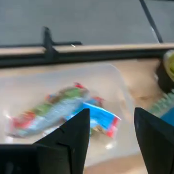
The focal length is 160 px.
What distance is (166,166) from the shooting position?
0.206 feet

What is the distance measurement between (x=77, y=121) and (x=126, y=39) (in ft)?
5.335

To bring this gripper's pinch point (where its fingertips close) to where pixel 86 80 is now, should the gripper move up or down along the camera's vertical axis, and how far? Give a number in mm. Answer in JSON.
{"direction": "up", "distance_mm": 34}

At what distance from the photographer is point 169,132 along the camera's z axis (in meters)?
0.067

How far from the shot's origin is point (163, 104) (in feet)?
1.031

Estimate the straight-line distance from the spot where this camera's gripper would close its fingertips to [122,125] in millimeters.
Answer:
207

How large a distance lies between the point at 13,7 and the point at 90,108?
5.066 ft

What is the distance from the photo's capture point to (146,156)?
0.084m

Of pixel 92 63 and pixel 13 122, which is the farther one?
pixel 92 63

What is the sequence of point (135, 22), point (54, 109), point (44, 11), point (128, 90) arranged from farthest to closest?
point (135, 22)
point (44, 11)
point (128, 90)
point (54, 109)

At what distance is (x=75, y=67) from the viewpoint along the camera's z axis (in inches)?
13.10

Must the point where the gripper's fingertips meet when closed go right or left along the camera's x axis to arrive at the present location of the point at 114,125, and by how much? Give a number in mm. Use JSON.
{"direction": "right", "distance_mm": 26}

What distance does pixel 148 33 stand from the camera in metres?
1.692

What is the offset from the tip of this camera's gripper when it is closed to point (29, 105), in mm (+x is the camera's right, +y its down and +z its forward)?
(-119, 13, 176)

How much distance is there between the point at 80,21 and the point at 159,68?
4.446ft

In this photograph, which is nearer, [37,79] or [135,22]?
[37,79]

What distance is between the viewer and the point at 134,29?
5.465 feet

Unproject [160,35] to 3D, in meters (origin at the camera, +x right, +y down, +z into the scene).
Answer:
(0.835, -0.587, 1.722)

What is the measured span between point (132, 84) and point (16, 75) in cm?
23.5

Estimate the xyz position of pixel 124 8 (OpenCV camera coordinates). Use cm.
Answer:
(42.2, -89.4, 175.4)

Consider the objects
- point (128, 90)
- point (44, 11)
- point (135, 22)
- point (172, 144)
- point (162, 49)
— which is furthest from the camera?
point (135, 22)

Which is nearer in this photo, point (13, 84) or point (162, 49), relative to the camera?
point (13, 84)

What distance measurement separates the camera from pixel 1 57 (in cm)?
30.3

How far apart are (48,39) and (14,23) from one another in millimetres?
1268

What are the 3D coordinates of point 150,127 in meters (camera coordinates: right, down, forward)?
(0.032, 0.020, 0.076)

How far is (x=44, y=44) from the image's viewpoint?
1.036 ft

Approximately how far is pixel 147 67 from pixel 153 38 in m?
1.507
